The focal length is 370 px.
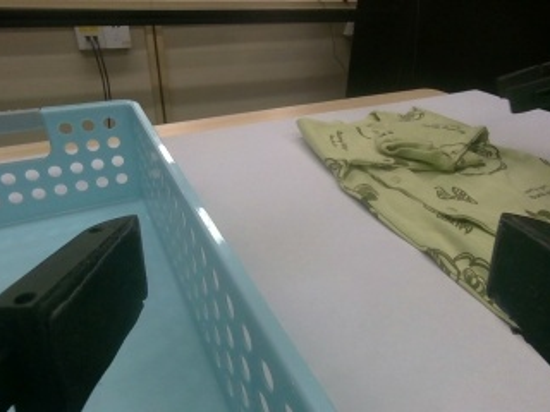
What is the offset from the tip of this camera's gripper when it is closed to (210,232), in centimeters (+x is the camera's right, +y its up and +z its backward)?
(-3.6, -0.3, -3.3)

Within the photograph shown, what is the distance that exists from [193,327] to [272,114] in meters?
0.44

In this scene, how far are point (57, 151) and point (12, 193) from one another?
1.74 inches

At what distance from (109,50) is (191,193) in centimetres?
135.6

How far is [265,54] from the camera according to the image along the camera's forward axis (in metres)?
1.60

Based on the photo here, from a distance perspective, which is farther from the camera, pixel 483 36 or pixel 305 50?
pixel 305 50

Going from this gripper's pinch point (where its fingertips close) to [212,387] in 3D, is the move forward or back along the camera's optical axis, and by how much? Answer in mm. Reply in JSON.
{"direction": "forward", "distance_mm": 64}

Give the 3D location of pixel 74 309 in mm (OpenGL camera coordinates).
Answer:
(-35, -18, -66)

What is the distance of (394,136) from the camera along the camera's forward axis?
1.394 ft

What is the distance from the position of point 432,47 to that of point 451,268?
1.37 m

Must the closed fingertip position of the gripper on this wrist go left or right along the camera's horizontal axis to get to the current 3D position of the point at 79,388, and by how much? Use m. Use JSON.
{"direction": "left", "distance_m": 0.046}

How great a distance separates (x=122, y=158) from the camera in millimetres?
299

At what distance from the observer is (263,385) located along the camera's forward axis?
116 millimetres

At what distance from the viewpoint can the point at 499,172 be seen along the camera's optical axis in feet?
1.26

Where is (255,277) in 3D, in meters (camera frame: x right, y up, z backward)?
(-0.013, -0.047, -0.246)

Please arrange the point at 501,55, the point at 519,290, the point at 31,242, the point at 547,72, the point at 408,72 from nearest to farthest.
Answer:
1. the point at 519,290
2. the point at 31,242
3. the point at 547,72
4. the point at 501,55
5. the point at 408,72

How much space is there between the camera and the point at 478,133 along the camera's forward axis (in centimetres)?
42.3

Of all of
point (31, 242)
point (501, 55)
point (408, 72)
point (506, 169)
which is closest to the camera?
point (31, 242)

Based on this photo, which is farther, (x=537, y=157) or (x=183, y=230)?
(x=537, y=157)

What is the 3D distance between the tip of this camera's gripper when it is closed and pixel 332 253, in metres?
0.16

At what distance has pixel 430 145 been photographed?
37.5 centimetres

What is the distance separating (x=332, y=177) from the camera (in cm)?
36.9

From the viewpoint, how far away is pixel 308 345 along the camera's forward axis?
204 millimetres

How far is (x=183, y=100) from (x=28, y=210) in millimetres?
1328

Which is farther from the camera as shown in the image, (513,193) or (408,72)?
(408,72)

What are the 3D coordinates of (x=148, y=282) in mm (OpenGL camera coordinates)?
(-80, -48, -235)

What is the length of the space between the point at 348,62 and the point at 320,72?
167 millimetres
